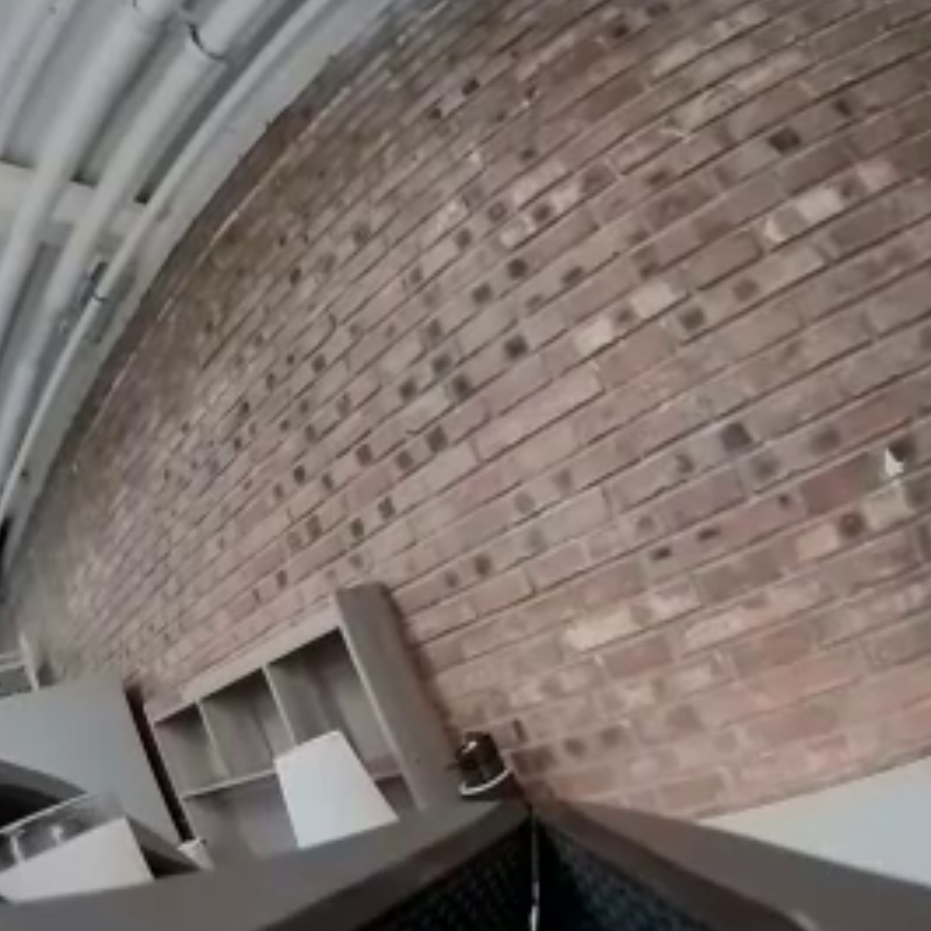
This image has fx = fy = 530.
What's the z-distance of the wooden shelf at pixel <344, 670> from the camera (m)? 1.042
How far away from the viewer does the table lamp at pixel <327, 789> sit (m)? 0.718
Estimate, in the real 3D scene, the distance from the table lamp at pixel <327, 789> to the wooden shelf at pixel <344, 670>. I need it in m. 0.350
